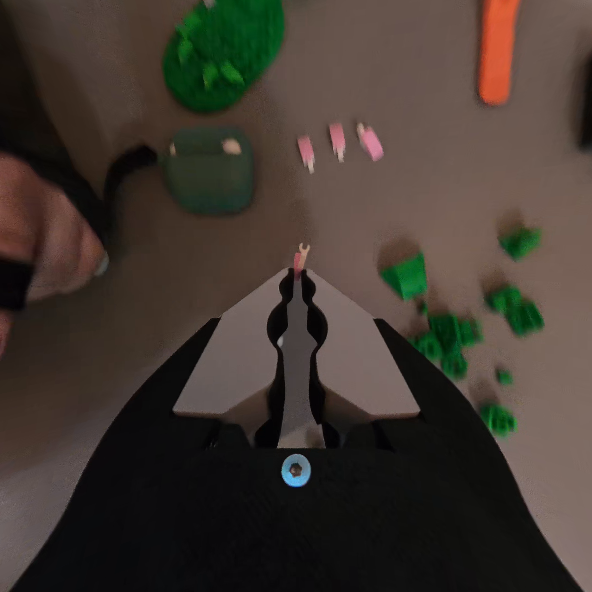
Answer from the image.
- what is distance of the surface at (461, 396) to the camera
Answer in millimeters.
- Estimated at 68 mm.
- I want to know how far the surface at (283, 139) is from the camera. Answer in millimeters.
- It's 177 mm away.
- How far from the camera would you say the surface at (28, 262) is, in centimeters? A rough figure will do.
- 12 cm or so.
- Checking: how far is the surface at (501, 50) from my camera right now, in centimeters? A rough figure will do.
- 15 cm.
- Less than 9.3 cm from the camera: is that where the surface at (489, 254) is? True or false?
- False.
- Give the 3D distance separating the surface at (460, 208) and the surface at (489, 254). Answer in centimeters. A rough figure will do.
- Approximately 4 cm.
